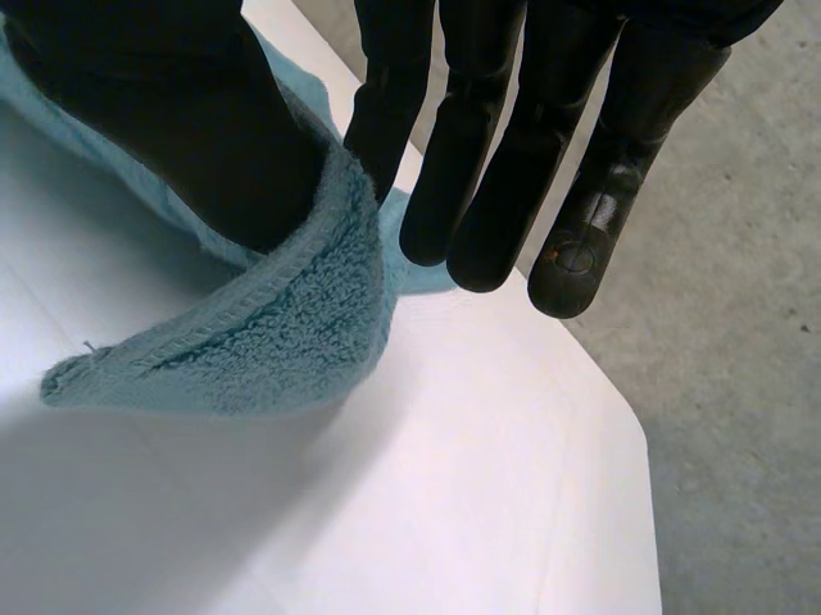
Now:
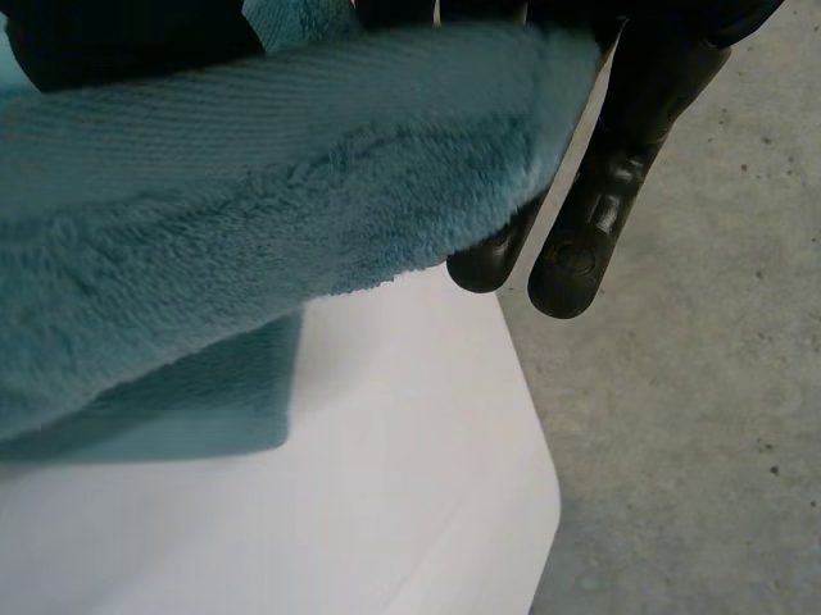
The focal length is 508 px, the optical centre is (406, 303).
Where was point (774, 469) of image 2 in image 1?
[803, 327]
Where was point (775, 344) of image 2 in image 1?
[763, 226]
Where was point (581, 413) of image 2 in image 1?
[629, 343]
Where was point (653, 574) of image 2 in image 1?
[741, 454]
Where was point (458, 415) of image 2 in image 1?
[538, 375]
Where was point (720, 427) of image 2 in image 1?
[746, 310]
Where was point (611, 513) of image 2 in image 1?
[686, 417]
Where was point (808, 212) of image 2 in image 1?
[746, 114]
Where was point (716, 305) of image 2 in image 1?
[703, 214]
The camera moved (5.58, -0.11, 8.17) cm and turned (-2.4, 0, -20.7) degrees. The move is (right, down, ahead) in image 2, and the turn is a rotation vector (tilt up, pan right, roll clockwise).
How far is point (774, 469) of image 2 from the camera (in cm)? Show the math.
In image 1: (803, 327)
Lens distortion: small
Corrected for the turn = (803, 327) rotated by (2.4, 0, 20.7) degrees = (770, 444)
Shift in y = 444 - 469 = -25 px
Pixels from centre = 444 - 303 = 141 px
Depth = (focal length * move down - pixels from centre * move ahead) / shift = (508 * (-0.11) - 141 * 8.17) / (-25) = (-55.88 - 1151.97) / (-25) = -1207.85 / (-25) = 48.3 cm
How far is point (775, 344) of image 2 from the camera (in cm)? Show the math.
In image 1: (763, 226)
Lens distortion: small
Corrected for the turn = (763, 226) rotated by (2.4, 0, 20.7) degrees = (772, 336)
Shift in y = 336 - 344 = -8 px, too small to triangulate
Depth by eye: about 46.9 cm
